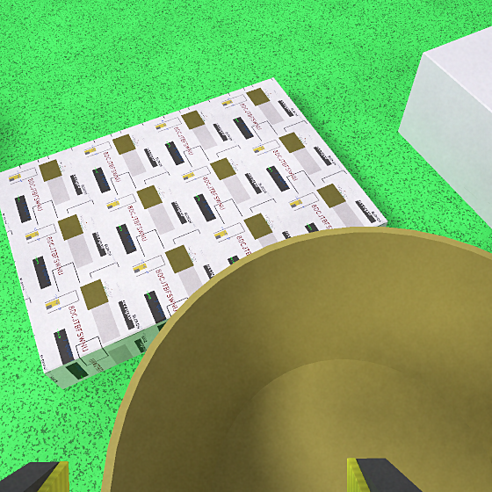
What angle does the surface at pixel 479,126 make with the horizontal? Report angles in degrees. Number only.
90
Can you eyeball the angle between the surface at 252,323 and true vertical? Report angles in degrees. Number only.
16
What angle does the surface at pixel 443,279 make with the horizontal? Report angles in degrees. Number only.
81
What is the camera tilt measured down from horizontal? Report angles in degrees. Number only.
57
